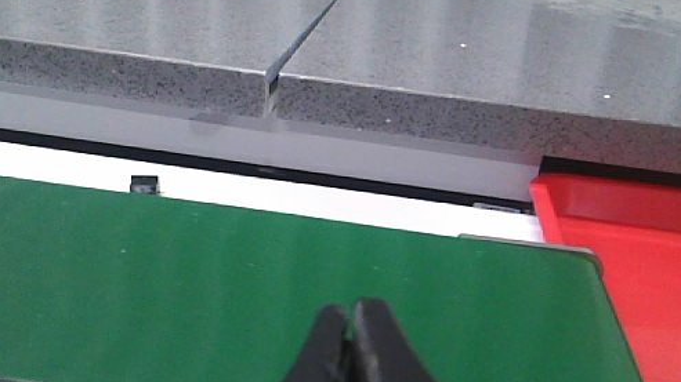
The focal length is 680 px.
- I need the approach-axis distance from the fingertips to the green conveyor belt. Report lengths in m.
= 0.167
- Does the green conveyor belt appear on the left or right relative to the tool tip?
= left
